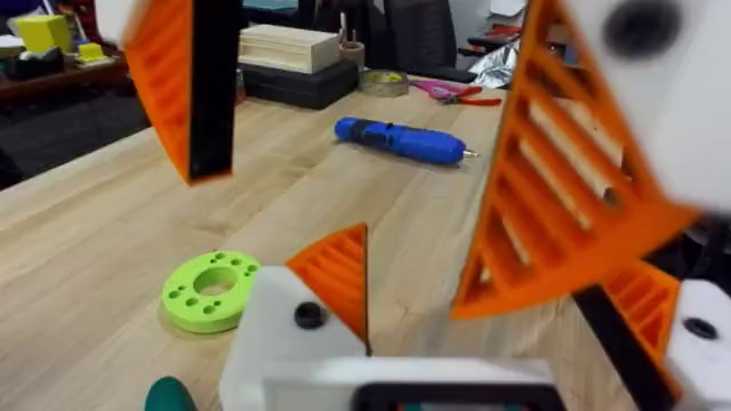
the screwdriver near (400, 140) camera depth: 61.0 cm
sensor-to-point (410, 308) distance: 37.7 cm
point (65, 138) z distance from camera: 241.1 cm
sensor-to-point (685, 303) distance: 17.7 cm
